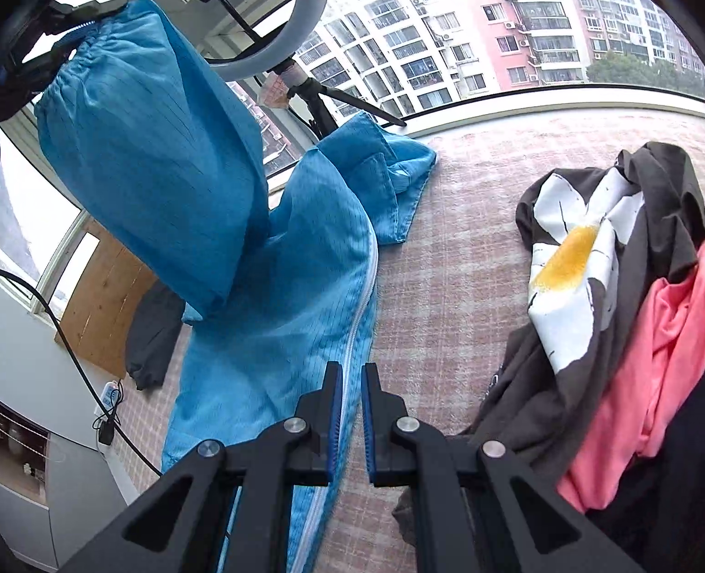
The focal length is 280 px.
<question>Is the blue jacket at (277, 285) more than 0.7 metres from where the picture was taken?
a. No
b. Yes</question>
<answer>a</answer>
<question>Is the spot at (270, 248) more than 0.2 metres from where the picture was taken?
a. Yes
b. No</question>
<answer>a</answer>
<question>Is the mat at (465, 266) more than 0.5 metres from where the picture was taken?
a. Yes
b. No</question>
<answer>b</answer>
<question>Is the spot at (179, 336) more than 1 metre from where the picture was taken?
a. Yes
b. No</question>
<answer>b</answer>
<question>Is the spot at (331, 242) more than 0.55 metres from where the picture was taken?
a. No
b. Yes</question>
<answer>a</answer>
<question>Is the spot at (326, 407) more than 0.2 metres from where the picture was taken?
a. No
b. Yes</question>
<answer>a</answer>
